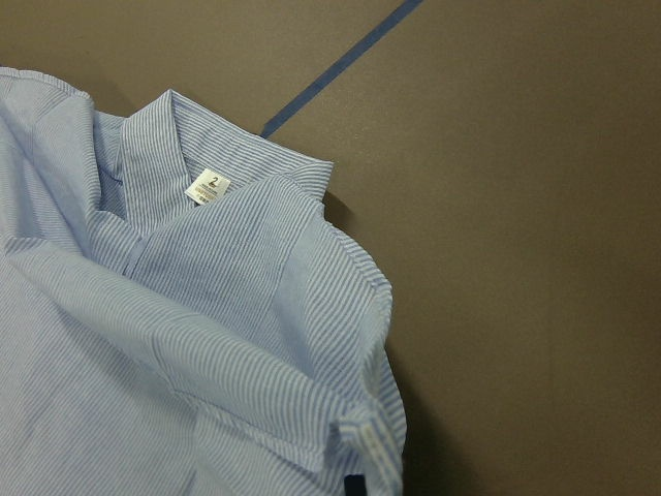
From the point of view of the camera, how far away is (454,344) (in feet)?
0.845

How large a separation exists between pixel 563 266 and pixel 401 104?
0.141m

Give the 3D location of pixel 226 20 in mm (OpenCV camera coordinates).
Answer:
(-83, -179, 377)

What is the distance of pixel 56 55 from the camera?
16.36 inches

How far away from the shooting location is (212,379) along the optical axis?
217 mm

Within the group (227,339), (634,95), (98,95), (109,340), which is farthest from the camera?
(98,95)

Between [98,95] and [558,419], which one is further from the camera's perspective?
[98,95]

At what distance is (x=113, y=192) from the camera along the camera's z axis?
0.323m

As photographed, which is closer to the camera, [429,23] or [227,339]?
[227,339]

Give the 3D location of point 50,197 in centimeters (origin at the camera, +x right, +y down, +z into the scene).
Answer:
(-18.9, -3.3, 32.0)

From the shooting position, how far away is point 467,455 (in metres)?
0.240

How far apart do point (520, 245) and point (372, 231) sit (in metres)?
0.084

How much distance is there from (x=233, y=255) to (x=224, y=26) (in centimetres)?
20.5

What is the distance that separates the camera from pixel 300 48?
349 millimetres

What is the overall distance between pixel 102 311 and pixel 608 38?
1.089 ft

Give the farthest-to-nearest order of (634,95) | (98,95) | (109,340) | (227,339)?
(98,95), (634,95), (109,340), (227,339)

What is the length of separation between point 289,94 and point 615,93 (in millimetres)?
205

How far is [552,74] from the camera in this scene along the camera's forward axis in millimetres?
293

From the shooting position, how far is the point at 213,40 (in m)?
0.373

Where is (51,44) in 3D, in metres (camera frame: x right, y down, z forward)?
(-0.249, -0.179, 0.422)

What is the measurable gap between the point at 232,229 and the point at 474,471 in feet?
0.596

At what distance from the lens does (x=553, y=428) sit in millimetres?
234
